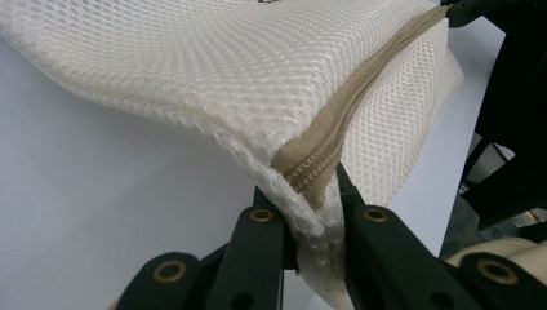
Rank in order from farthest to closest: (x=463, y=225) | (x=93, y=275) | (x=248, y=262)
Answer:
(x=463, y=225) > (x=93, y=275) > (x=248, y=262)

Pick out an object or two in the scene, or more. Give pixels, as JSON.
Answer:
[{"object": "mesh bag", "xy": [194, 71]}]

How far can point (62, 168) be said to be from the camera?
0.401 ft

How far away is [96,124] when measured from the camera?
0.136m

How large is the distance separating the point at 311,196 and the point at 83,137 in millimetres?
117

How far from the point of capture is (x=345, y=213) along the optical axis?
2.98 inches

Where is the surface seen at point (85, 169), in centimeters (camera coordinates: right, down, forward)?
(-8.4, 0.7, 12.5)

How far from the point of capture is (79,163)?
12.5 cm

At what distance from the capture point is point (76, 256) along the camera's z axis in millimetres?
109

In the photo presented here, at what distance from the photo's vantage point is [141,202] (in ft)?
0.415

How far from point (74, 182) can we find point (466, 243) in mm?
319

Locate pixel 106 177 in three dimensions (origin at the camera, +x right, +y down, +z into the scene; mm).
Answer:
(-76, 10, 126)

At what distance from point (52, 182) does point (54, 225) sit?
0.062ft

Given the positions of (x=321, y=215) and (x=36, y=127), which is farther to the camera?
(x=36, y=127)

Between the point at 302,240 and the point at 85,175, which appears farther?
the point at 85,175

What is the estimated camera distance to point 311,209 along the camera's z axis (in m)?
0.073

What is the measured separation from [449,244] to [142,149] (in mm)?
264

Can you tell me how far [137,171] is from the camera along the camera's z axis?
13.2 cm
